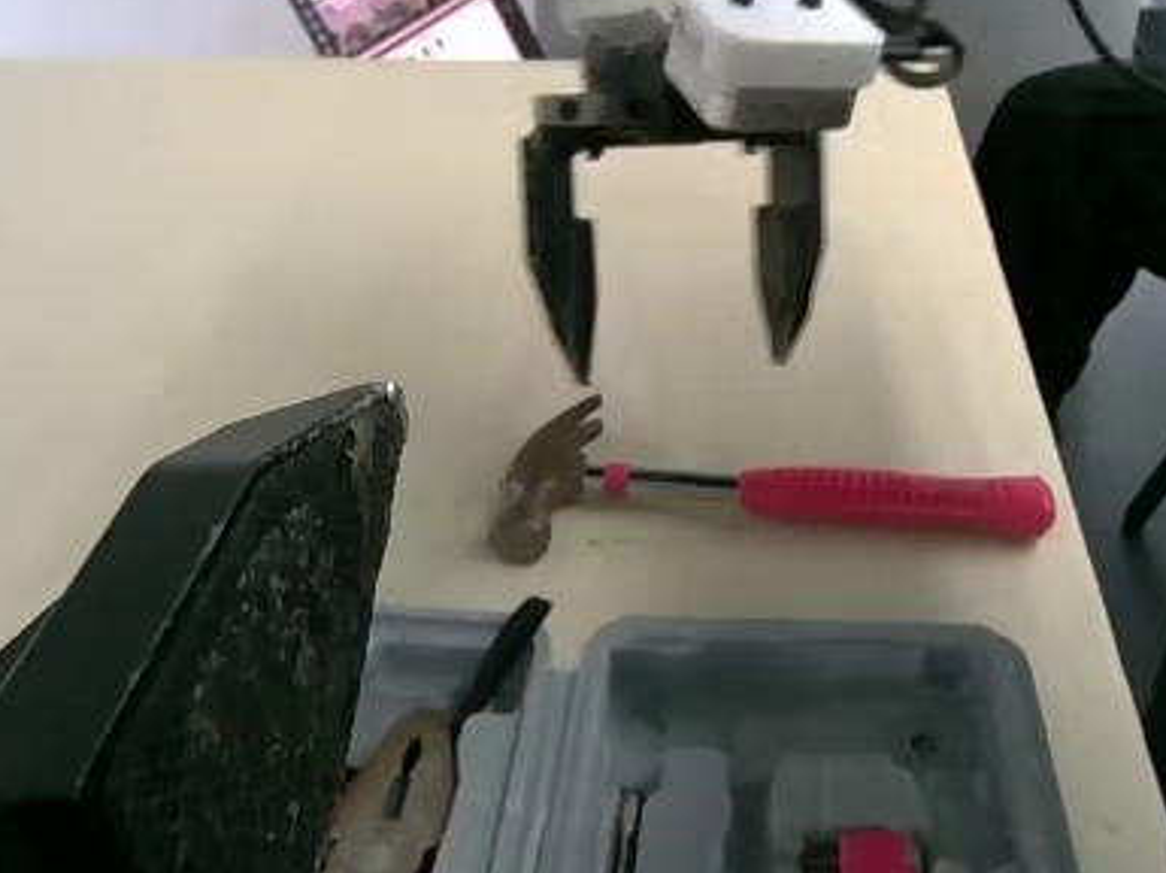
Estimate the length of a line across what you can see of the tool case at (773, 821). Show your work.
Real span ≈ 14.1 cm
Edges: (449, 821), (1064, 821)
Span in pixels = 1064 − 449 = 615 px
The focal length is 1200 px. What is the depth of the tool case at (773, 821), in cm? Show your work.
Distance = focal length × real span / span in pixels = 1200 × 14.1 / 615 = 27.5 cm
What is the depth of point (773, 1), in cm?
28.6
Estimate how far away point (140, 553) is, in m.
0.068
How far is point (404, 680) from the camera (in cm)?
31.5
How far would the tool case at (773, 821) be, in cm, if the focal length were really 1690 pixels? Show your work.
Distance = focal length × real span / span in pixels = 1690 × 14.1 / 615 = 38.7 cm
